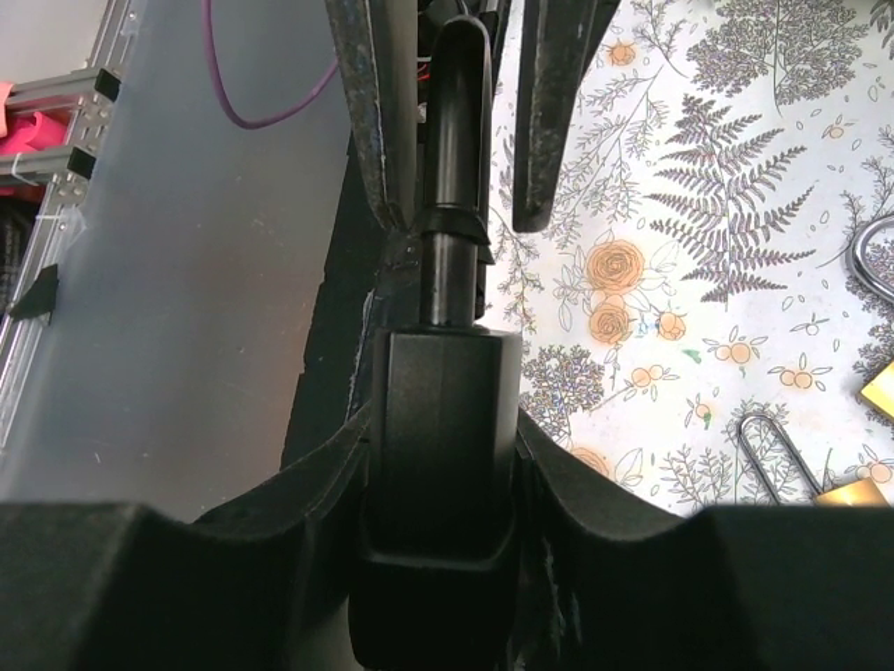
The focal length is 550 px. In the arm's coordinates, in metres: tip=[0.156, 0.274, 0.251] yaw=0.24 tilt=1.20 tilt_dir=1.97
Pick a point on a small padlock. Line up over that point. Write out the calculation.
Small padlock: at (861, 492)
Where the gripper would land: (578, 469)
Error right in the picture ≈ 0.149 m
Error up in the picture ≈ -0.016 m
Picture right, in the arm's axes = (cos(yaw), sin(yaw)) = (cos(0.24), sin(0.24)) = (0.971, 0.238)
Picture up, in the arm's axes = (-sin(yaw), cos(yaw)) = (-0.238, 0.971)
Move = error right · picture right + error up · picture up = 0.149 · (0.971, 0.238) + (-0.016) · (-0.238, 0.971) = (0.148, 0.020) m
Target = tip + move = (0.156, 0.274) + (0.148, 0.020) = (0.304, 0.294) m
Distance to move = √(0.148² + 0.020²) = 0.149 m
Lined up already (within 0.02 m)? 0.149 ≥ 0.02, so no
